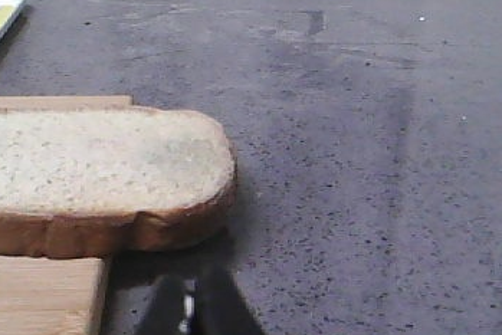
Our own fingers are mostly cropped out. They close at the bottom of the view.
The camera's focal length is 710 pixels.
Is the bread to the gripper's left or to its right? Left.
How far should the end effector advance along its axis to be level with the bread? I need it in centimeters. 16.0 cm.
